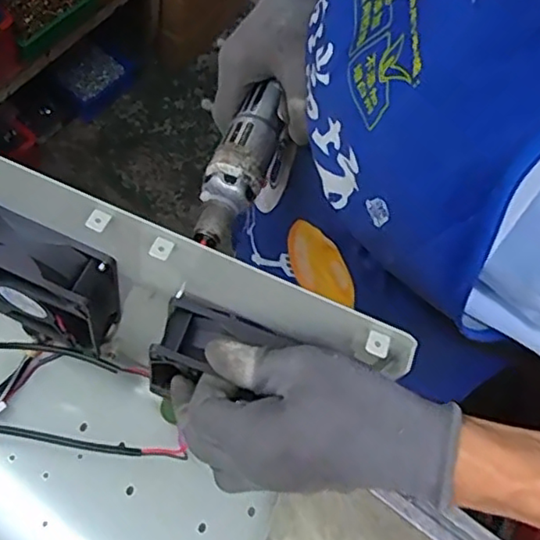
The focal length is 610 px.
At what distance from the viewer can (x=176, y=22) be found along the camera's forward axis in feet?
5.26

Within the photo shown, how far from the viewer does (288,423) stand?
327 mm

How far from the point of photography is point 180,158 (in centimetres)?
158.3

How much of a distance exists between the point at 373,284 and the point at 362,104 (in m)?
0.16

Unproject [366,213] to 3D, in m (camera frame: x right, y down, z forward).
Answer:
(0.054, -0.033, 0.352)

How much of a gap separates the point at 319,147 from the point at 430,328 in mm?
155

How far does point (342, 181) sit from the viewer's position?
364 mm

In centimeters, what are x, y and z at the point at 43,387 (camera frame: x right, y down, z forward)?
(-21.6, 11.1, 56.9)

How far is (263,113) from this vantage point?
0.45m

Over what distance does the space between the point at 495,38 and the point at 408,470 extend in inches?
8.17

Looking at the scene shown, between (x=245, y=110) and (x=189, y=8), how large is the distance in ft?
4.31

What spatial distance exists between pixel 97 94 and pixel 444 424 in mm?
1463

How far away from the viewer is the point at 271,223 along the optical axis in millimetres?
537

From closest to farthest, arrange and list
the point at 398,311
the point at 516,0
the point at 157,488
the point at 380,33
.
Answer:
the point at 516,0 < the point at 380,33 < the point at 398,311 < the point at 157,488

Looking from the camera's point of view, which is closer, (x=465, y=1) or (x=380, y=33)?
(x=465, y=1)

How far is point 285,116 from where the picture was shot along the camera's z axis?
447 mm

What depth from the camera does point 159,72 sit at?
165.5cm

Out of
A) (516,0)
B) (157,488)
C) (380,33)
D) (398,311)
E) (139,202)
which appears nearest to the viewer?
(516,0)

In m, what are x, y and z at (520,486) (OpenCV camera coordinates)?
(0.114, 0.098, 0.310)

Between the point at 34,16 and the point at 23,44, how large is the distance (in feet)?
0.26

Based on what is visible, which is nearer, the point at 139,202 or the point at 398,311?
the point at 398,311

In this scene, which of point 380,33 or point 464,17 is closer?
point 464,17

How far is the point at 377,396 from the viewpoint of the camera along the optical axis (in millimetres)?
328
